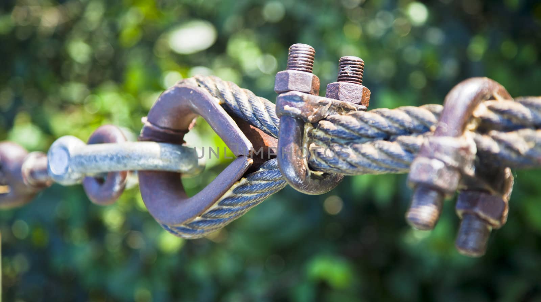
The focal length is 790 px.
Q: Looking at this photo, what's the depth of the hex nut at pixel 434,175?
[a] 33.8 centimetres [b] 18.4 centimetres [c] 62.1 centimetres
A: [a]
Q: Let me check the distance from the hex nut at pixel 434,175 to the u-bolt cable clamp at pixel 310,112.
[a] 3.8 centimetres [b] 8.0 centimetres
A: [b]
Q: Looking at this photo, what's the depth of the u-bolt cable clamp at pixel 310,112?
[a] 39.3 centimetres [b] 18.2 centimetres
A: [a]
Q: How far away from the viewer does the spot at pixel 14,154 sit?
[a] 195.0 centimetres [b] 104.2 centimetres [c] 55.7 centimetres
A: [c]
Q: What's the camera's distance to the spot at pixel 383,158?
[a] 3.6 centimetres [b] 7.8 centimetres [c] 17.1 centimetres [d] 37.2 centimetres
A: [d]
Q: How far apart are the spot at pixel 383,158 and the spot at pixel 14,154 in real space, point to point?
[a] 29.7 centimetres [b] 16.3 centimetres
A: [a]
Q: How far from the camera would you say the spot at pixel 335,144 is?
[a] 19.8 centimetres [b] 39.2 centimetres
A: [b]
